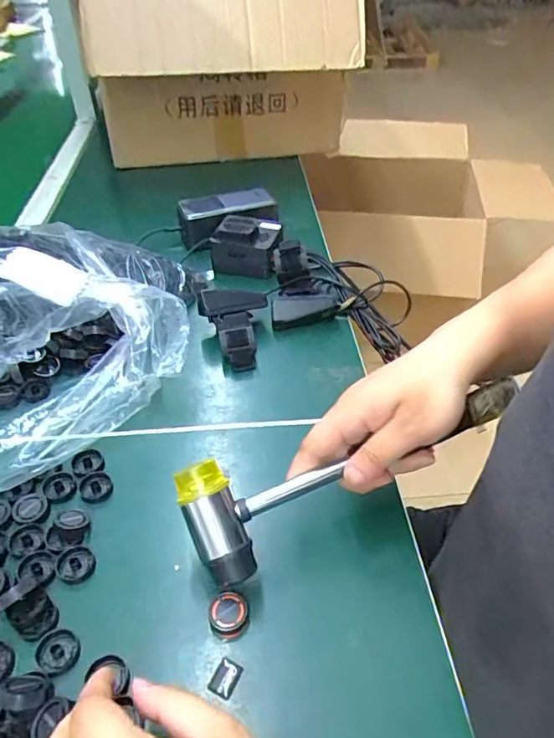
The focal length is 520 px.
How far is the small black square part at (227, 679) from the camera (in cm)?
31.9
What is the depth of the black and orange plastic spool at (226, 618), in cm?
34.3
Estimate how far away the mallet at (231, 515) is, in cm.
35.1
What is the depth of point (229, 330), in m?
0.52
